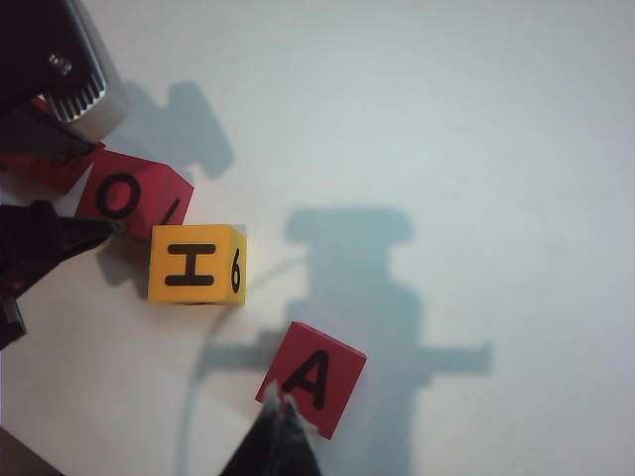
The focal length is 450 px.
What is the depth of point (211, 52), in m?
0.37
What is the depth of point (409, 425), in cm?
30.6
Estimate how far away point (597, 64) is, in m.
0.35
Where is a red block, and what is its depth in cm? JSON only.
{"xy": [137, 192], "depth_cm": 29.7}
